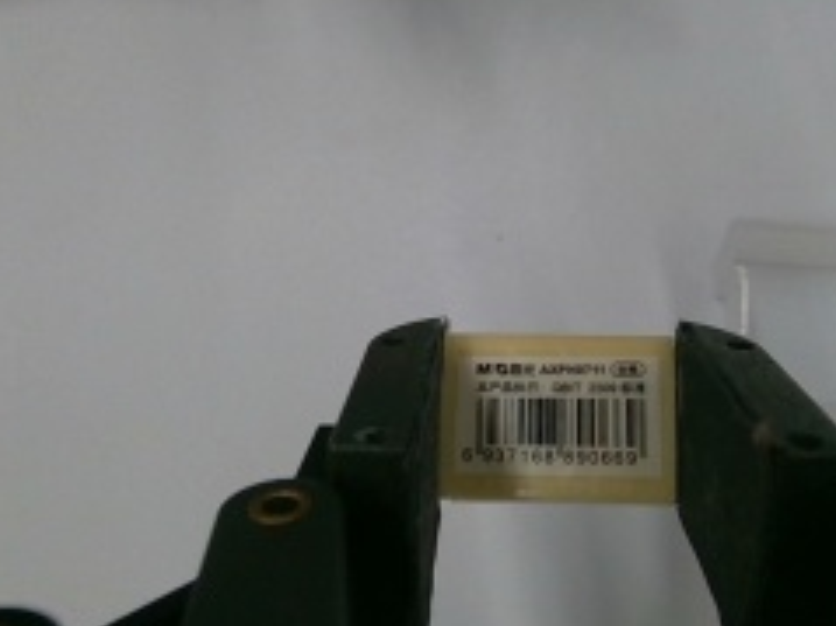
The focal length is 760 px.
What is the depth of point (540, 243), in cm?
19.9
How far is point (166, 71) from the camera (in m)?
0.23
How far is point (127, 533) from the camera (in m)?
0.18
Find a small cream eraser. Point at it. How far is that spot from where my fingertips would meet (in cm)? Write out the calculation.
Where the fingertips would meet: at (541, 369), depth ≈ 11.2 cm
Small cream eraser: at (557, 403), depth ≈ 8.4 cm
Ahead = object depth - fingertip depth = 8.4 - 11.2 = -2.8 cm
Right of the fingertips ≈ 0.0 cm
Down from the fingertips ≈ 0.2 cm
Distance = √(ahead² + right² + down²) = √((-2.8)² + 0.0² + 0.2²) = 2.8 cm
